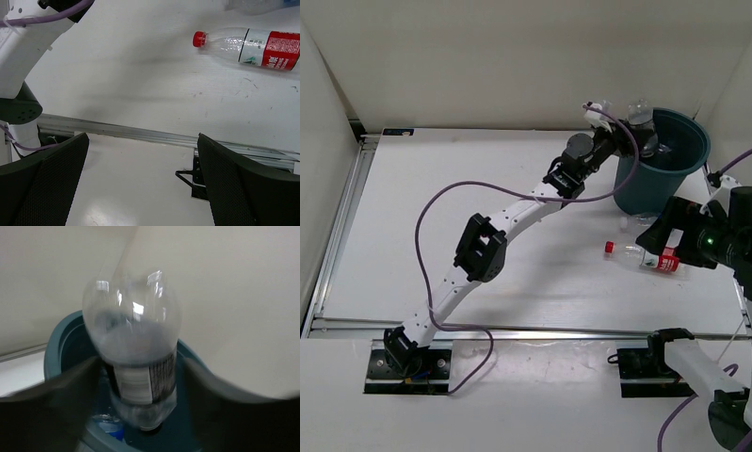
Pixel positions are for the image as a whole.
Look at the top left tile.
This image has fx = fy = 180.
jaw tip to the metal rail at pixel <140, 132> distance (cm) = 37
